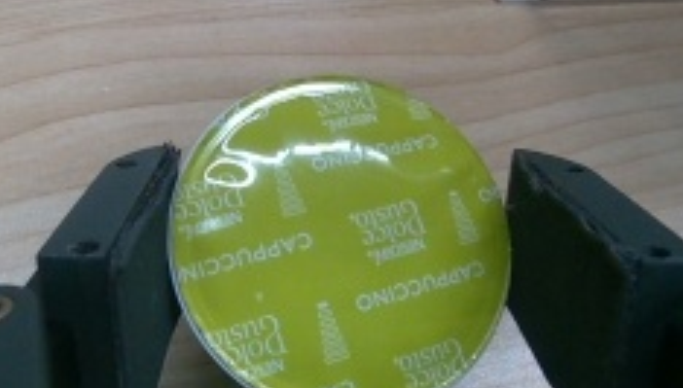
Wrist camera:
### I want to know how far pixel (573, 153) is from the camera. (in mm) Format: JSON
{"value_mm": 160}

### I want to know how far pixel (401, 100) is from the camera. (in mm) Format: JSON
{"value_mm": 95}

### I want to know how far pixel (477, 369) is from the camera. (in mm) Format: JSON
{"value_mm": 127}

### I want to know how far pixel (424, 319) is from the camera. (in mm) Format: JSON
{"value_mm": 88}

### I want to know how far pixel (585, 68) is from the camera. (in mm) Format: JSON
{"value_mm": 175}

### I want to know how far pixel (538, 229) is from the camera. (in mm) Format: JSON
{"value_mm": 91}

